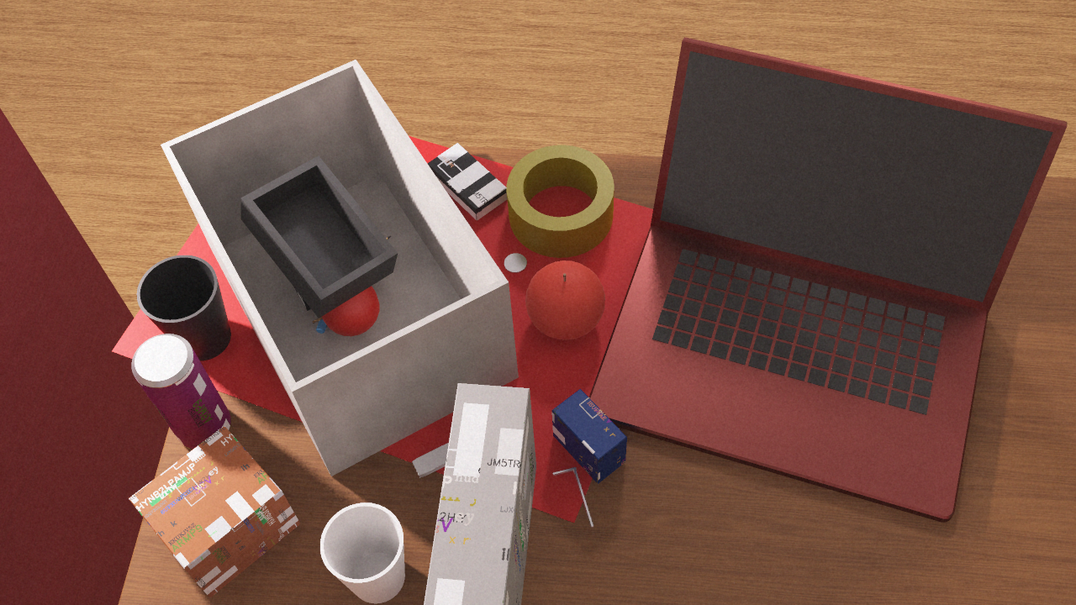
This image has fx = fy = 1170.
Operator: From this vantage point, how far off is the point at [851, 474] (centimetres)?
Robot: 105.0 cm from the camera.
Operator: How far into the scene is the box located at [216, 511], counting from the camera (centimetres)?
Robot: Depth: 98.3 cm.
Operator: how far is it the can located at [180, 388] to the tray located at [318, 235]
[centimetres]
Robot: It comes to 20.9 cm.
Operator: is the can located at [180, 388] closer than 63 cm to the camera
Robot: no
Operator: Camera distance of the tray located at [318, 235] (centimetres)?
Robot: Maybe 112.6 cm.
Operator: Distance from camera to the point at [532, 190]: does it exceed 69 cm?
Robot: yes
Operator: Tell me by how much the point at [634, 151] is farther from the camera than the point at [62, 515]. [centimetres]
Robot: Just about 74.4 cm.
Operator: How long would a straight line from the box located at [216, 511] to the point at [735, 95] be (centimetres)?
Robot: I'd say 59.4 cm.
